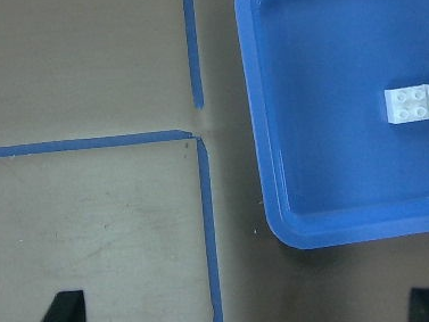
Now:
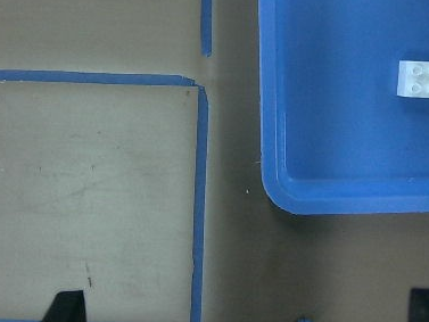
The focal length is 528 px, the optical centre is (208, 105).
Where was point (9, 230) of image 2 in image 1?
[34, 297]
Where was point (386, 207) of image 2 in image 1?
[389, 232]
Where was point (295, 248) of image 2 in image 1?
[309, 281]
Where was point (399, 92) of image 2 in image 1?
[389, 120]
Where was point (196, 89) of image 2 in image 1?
[194, 140]
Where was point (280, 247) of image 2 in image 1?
[294, 282]
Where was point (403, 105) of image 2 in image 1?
[394, 130]
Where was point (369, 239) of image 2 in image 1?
[379, 264]
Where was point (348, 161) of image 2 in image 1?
[348, 191]
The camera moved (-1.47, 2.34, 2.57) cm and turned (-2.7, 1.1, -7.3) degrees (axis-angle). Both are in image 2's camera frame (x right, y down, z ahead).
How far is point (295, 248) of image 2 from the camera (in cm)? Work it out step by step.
In image 1: (309, 281)
Lens distortion: small
With the camera's turn undone = (309, 281) rotated by (2.7, -1.1, 7.3) degrees = (276, 264)
Parallax in x = 276 - 295 = -19 px
Pixels from centre = 276 - 208 = 68 px
Depth = (focal length * move right - pixels from centre * move ahead) / parallax = (528 * (-1.47) - 68 * 2.57) / (-19) = (-776.16 - 174.76) / (-19) = -950.92 / (-19) = 50.0 cm
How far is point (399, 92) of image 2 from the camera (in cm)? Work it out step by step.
In image 1: (389, 120)
Lens distortion: small
With the camera's turn undone = (389, 120) rotated by (2.7, -1.1, 7.3) degrees = (376, 117)
Parallax in y = 117 - 92 = 25 px
Pixels from centre = 117 - 105 = 12 px
Depth = (focal length * move down - pixels from centre * move ahead) / parallax = (528 * 2.34 - 12 * 2.57) / 25 = (1235.52 - 30.84) / 25 = 1204.68 / 25 = 48.2 cm
